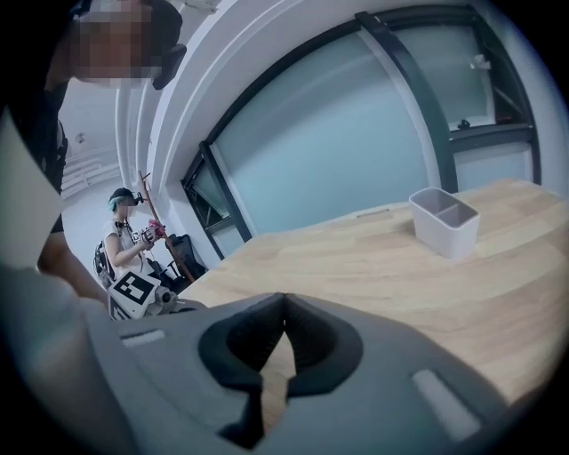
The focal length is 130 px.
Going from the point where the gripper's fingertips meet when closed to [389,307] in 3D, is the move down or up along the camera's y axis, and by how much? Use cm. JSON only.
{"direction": "down", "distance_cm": 6.2}

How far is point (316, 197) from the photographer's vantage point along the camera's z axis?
96.9 cm

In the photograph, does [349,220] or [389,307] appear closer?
[389,307]

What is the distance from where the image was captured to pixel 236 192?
4.469 ft

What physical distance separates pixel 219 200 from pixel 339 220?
1.776 metres

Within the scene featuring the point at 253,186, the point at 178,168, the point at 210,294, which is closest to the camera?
the point at 210,294

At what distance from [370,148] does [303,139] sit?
1.439 feet

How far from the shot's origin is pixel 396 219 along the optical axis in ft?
1.119

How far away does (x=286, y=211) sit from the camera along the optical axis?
115.9 centimetres

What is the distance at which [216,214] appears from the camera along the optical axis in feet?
6.777

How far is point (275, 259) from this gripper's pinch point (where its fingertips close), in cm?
34.8

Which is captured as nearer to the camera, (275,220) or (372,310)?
(372,310)

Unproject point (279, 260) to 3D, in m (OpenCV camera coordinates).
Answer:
(-0.018, 0.111, 0.421)

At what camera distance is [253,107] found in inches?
33.82

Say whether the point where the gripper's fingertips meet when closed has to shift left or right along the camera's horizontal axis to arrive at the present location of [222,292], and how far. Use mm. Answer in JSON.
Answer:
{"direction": "left", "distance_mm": 184}

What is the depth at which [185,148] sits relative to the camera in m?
1.113

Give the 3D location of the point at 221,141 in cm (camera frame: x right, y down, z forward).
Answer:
(-65.0, -87.0, 116.5)

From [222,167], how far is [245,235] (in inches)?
31.24

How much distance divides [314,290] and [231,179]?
139.1cm

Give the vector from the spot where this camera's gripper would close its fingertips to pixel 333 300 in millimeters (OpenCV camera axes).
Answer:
(90, 74, 97)

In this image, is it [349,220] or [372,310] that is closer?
[372,310]

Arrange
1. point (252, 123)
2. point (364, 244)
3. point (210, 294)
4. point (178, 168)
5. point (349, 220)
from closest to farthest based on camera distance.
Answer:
point (364, 244)
point (210, 294)
point (349, 220)
point (252, 123)
point (178, 168)

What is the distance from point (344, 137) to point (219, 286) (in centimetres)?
100.3

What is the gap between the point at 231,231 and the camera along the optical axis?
1.721 metres

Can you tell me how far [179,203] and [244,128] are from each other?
1.552 metres

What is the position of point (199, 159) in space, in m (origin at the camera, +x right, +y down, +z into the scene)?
(-1.018, -0.796, 1.338)

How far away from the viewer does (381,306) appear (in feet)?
0.500
